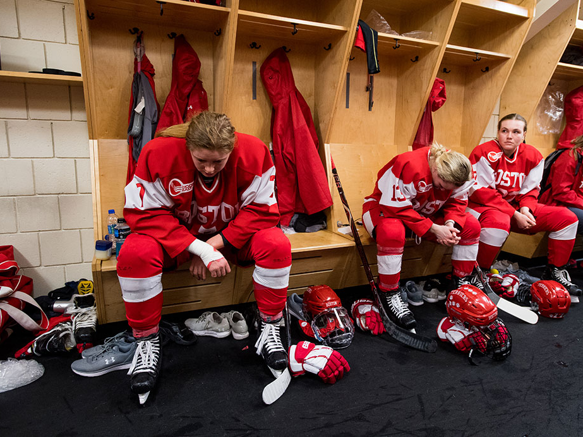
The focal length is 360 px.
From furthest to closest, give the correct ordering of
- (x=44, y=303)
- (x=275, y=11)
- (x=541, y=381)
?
(x=275, y=11), (x=44, y=303), (x=541, y=381)

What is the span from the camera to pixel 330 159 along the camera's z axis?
2366 mm

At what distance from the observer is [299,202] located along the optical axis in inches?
91.1

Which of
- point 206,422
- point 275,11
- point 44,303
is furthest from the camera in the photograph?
point 275,11

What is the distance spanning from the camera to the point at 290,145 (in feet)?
7.40

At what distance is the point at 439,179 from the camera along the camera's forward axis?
5.89ft

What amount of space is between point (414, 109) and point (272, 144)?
1.09 meters

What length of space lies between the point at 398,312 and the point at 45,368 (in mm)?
1584

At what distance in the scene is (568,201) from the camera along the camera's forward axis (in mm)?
2547

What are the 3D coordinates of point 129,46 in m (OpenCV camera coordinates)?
(-0.91, -0.96, 1.97)

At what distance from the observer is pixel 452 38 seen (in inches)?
112

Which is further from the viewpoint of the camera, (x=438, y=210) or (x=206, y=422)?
(x=438, y=210)

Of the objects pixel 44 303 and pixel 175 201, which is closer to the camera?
pixel 175 201

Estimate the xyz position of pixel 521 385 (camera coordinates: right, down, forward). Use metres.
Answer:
(0.90, 0.65, 1.41)

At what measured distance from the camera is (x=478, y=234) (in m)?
2.04

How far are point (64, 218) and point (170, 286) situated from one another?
847 mm

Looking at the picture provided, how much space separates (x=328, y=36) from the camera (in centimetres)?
222

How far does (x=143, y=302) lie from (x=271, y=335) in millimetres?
522

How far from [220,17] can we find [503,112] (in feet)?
8.31

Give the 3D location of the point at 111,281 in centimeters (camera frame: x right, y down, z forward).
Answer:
(-82, 29, 160)

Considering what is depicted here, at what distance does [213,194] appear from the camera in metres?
1.50

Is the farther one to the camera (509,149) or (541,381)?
(509,149)

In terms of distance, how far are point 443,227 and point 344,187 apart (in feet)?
2.64
